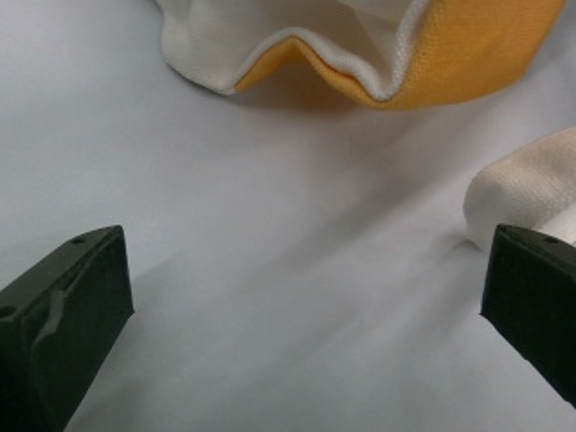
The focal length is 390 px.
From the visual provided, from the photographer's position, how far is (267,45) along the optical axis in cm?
12.1

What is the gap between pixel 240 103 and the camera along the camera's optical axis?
147mm

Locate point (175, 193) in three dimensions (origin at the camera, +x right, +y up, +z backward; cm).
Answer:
(-3.7, 0.7, -12.7)

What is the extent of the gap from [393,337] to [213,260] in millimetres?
63

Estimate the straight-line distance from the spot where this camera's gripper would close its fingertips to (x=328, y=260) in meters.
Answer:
0.02

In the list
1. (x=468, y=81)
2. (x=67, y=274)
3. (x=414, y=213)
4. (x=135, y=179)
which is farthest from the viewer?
(x=414, y=213)

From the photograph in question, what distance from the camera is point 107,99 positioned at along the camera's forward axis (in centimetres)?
13.3

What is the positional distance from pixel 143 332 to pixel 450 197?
4.76 inches

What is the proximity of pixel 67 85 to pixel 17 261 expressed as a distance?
0.06 meters

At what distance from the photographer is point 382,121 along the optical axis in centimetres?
16.1

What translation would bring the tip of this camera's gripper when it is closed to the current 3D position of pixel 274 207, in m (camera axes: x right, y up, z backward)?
(-0.009, 0.010, -0.020)

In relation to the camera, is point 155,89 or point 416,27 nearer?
point 416,27

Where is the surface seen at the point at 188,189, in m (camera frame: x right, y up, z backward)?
(-0.033, 0.009, -0.128)

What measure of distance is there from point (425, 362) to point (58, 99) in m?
0.15

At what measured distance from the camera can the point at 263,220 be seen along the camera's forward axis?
0.13 metres

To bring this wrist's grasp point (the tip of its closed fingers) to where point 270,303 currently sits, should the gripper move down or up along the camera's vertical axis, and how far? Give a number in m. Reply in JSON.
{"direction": "down", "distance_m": 0.019}

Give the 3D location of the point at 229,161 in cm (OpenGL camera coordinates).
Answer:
(-2.1, 1.9, -13.6)

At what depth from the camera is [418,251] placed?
0.14 m

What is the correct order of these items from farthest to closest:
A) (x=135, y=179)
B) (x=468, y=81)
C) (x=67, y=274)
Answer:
(x=135, y=179) > (x=468, y=81) > (x=67, y=274)

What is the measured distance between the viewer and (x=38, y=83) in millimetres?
129

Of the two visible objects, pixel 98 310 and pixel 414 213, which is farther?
pixel 414 213

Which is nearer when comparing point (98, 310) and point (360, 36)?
point (98, 310)

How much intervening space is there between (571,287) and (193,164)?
107 millimetres

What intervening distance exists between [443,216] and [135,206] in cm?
11.1

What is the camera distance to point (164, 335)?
0.11m

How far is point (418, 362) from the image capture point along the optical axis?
0.414 feet

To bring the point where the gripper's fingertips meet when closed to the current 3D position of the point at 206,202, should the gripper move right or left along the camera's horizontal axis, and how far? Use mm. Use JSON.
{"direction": "left", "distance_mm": 31}
